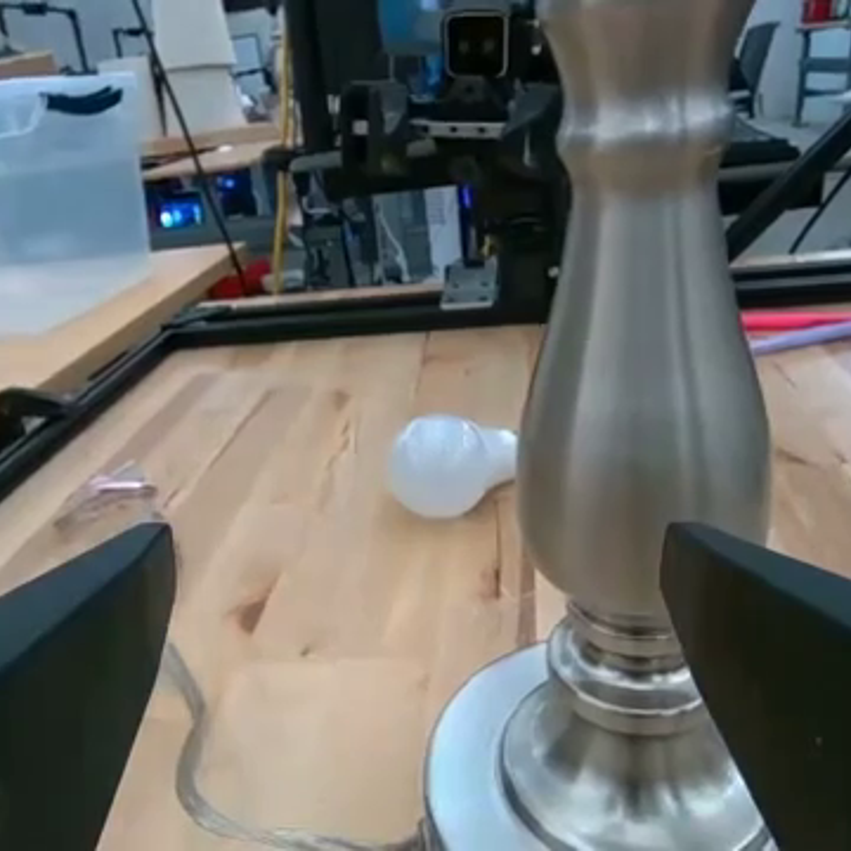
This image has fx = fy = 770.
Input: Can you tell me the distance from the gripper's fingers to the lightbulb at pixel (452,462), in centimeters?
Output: 30.7 centimetres.
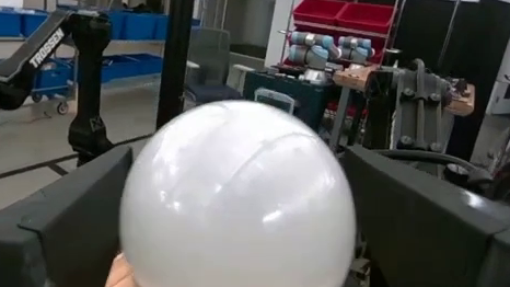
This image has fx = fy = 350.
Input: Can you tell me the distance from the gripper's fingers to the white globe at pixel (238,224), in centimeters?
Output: 3.5 centimetres.
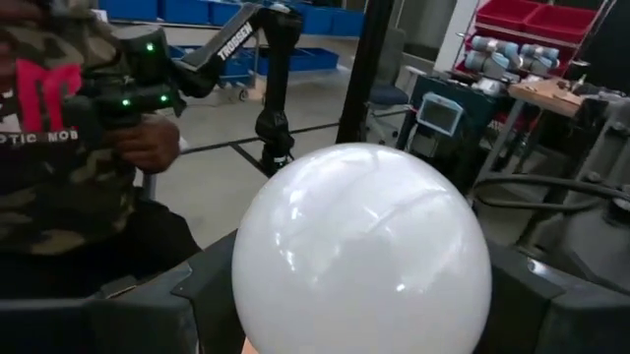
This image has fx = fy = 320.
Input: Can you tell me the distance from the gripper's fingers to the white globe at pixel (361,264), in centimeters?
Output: 4.2 centimetres.
